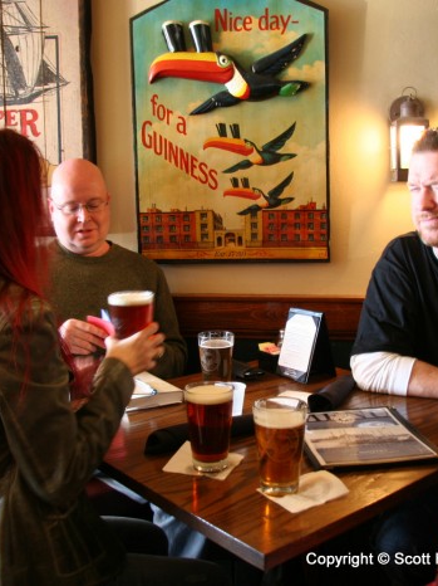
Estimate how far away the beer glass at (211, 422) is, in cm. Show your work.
Endpoints: (208, 382), (208, 473)
True size ~ 18.2 cm
Apparent size = 473 - 382 = 91 px
Focal length ~ 640 px
Depth = focal length * true size / apparent size = 640 * 18.2 / 91 = 128.0 cm
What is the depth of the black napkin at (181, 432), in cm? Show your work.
Endpoints: (144, 446), (253, 422)
True size ~ 24.4 cm
Apparent size = sqrt((253 - 144)**2 + (446 - 422)**2) = 112 px
Depth = focal length * true size / apparent size = 640 * 24.4 / 112 = 139.4 cm
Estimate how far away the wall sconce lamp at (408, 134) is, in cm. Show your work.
Endpoints: (404, 88), (406, 179)
True size ~ 34.2 cm
Apparent size = sqrt((406 - 404)**2 + (179 - 88)**2) = 91 px
Depth = focal length * true size / apparent size = 640 * 34.2 / 91 = 240.5 cm
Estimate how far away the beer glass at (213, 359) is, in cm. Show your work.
Endpoints: (216, 330), (216, 381)
True size ~ 15.2 cm
Apparent size = 381 - 330 = 51 px
Depth = focal length * true size / apparent size = 640 * 15.2 / 51 = 190.7 cm
